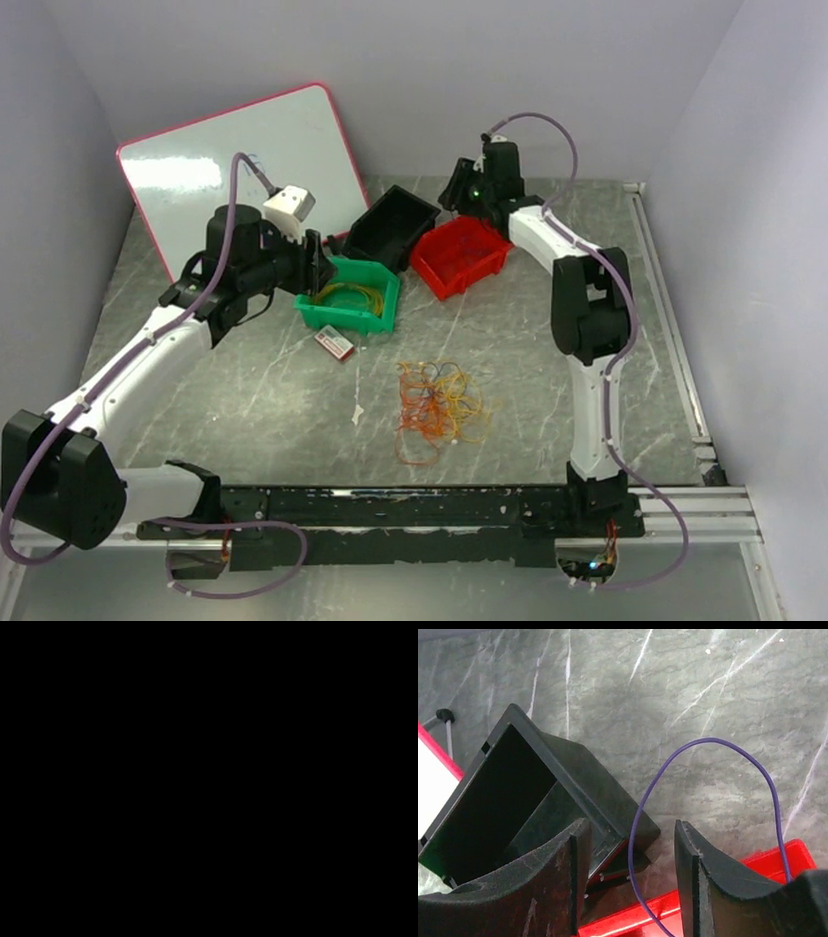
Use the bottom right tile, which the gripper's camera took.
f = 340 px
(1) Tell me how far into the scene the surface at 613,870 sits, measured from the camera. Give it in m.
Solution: Approx. 0.189 m.
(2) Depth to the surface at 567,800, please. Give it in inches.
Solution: Approx. 11.3 in.
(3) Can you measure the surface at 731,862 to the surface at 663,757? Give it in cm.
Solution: Approx. 16.5 cm.
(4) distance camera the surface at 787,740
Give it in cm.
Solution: Approx. 20.6 cm.
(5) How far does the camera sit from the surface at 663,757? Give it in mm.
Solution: Approx. 249 mm.
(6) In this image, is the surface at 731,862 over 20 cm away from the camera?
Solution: Nope.
